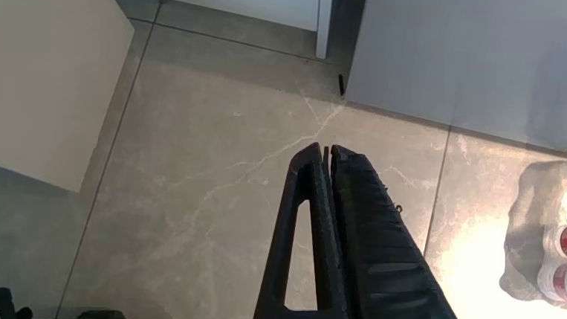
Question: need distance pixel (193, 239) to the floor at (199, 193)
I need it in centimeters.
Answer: Estimated: 7.9 cm.

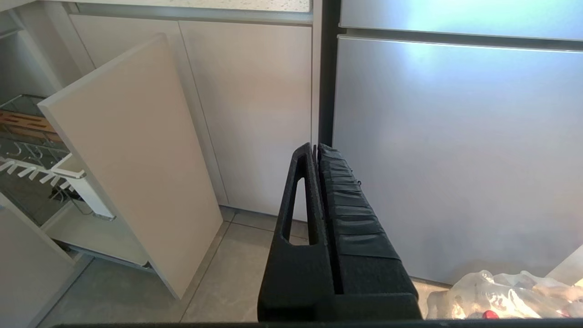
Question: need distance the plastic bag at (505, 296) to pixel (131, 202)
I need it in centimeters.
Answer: Estimated: 91.9 cm.

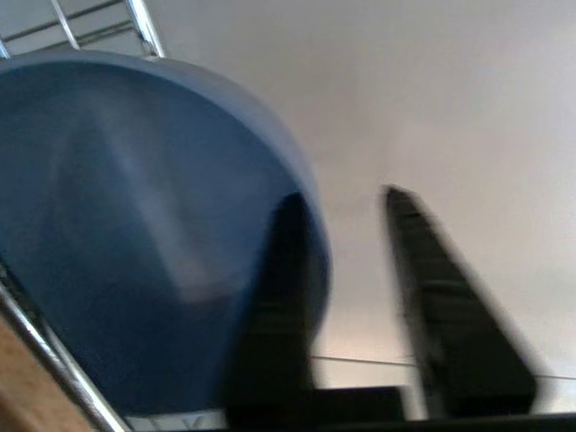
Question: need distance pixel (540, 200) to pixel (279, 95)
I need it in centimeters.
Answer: Estimated: 17.3 cm.

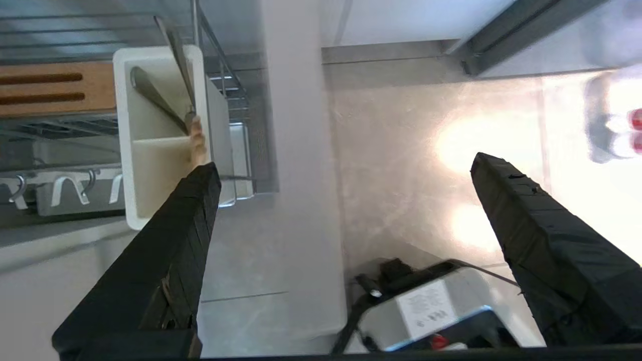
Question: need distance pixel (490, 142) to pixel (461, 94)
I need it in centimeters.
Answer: Estimated: 15.6 cm.

